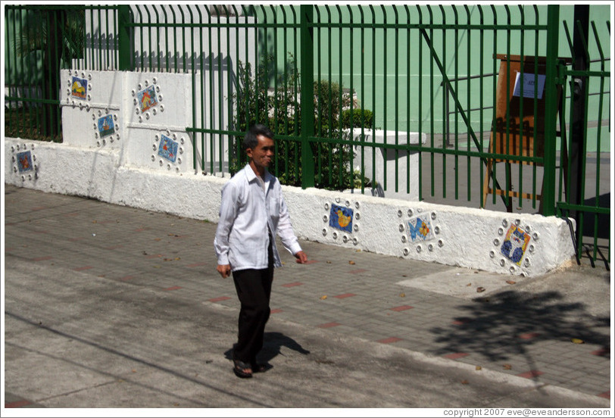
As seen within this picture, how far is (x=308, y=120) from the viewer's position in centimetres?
1128

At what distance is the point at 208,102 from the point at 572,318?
20.6ft

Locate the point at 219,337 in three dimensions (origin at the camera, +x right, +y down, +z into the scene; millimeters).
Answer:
(-711, 1034, 7586)

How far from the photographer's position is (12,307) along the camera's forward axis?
332 inches

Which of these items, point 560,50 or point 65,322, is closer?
point 65,322

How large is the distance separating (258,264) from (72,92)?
8588mm

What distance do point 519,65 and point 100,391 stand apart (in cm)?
558

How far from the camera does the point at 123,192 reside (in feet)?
43.9

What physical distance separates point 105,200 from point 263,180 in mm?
7436

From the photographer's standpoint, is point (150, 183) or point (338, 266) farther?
point (150, 183)

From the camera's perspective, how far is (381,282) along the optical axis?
9.37m

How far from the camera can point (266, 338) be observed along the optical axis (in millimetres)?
7555

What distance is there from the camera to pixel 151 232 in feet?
38.8

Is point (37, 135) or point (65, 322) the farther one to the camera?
point (37, 135)

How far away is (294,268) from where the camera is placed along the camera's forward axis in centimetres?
995

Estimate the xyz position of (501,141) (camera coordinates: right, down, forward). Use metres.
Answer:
(2.01, -0.70, 9.76)

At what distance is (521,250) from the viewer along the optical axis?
923 centimetres

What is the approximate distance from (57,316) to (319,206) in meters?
3.78

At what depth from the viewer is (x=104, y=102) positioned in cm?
1366

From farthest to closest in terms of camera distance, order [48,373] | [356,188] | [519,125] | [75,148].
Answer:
[75,148]
[356,188]
[519,125]
[48,373]

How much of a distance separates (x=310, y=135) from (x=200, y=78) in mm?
2023

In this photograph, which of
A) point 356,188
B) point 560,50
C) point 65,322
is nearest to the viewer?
point 65,322

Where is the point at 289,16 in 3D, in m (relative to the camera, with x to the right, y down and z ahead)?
(-0.34, -3.71, 18.12)
